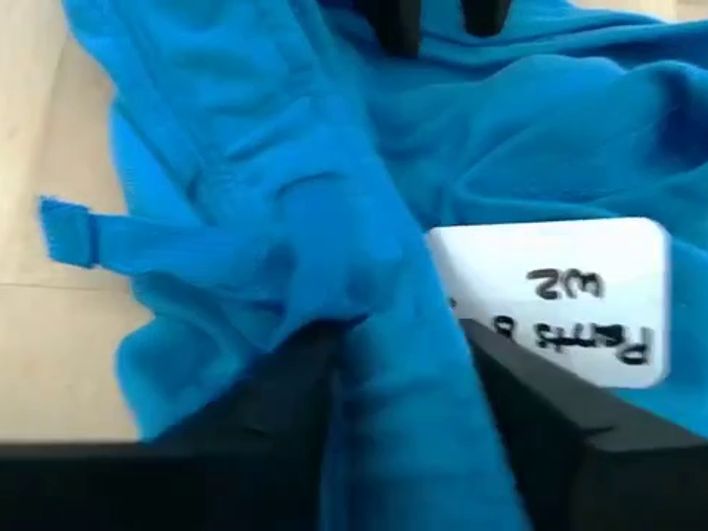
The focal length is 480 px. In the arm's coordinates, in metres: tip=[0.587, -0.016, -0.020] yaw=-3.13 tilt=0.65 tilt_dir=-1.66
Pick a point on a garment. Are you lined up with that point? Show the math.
Garment: pixel (368, 316)
Going straight down, the gripper lands at: (391, 347)
Error right in the picture ≈ -0.007 m
Error up in the picture ≈ 0.003 m
Picture right, in the arm's axes = (cos(yaw), sin(yaw)) = (cos(-3.13), sin(-3.13)) = (-1.000, -0.012)
Picture up, in the arm's axes = (-sin(yaw), cos(yaw)) = (0.012, -1.000)
Move = error right · picture right + error up · picture up = -0.007 · (-1.000, -0.012) + 0.003 · (0.012, -1.000) = (0.007, -0.003) m
New position = tip + move = (0.587, -0.016) + (0.007, -0.003) = (0.594, -0.019) m
Distance to move = √(0.007² + (-0.003)²) = 0.008 m
Lined up (within 0.02 m)? 0.008 < 0.02, so yes
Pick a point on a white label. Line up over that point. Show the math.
White label: pixel (567, 303)
Going straight down, the gripper lands at: (391, 347)
Error right in the picture ≈ 0.032 m
Error up in the picture ≈ 0.007 m
Picture right, in the arm's axes = (cos(yaw), sin(yaw)) = (cos(-3.13), sin(-3.13)) = (-1.000, -0.012)
Picture up, in the arm's axes = (-sin(yaw), cos(yaw)) = (0.012, -1.000)
Move = error right · picture right + error up · picture up = 0.032 · (-1.000, -0.012) + 0.007 · (0.012, -1.000) = (-0.032, -0.007) m
New position = tip + move = (0.587, -0.016) + (-0.032, -0.007) = (0.555, -0.023) m
Distance to move = √((-0.032)² + (-0.007)²) = 0.033 m
Lined up already (within 0.02 m)? 0.033 ≥ 0.02, so no
